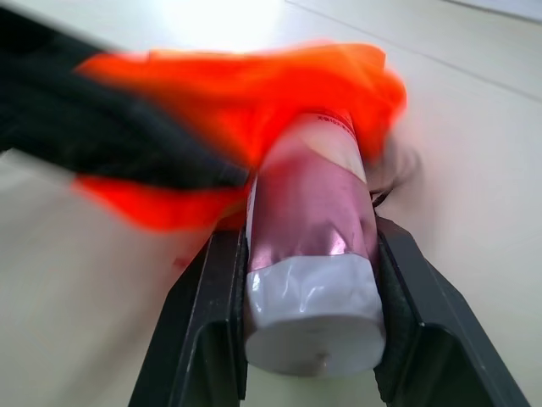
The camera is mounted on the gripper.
How far back from the lens is the white tube seen at (312, 255)? Measure in m. Answer in a sentence.
Seen from the camera, the white tube seen at (312, 255) lies at a depth of 0.062 meters.
How far back from the lens is the surface at (202, 272)? Measure in m. Answer in a sentence.
Seen from the camera, the surface at (202, 272) lies at a depth of 0.066 meters.
How far back from the lens is the surface at (245, 334)? Measure in m. Answer in a sentence.
Seen from the camera, the surface at (245, 334) lies at a depth of 0.062 meters.
